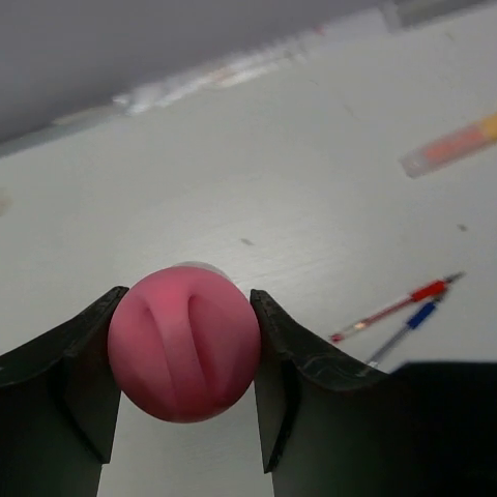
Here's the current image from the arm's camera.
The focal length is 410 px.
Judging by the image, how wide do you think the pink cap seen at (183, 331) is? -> 1.6 inches
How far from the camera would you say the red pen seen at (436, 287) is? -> 14.8 inches
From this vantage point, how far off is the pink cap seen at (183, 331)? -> 4.0 inches
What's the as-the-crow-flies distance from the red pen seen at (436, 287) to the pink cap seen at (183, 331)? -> 13.9 inches
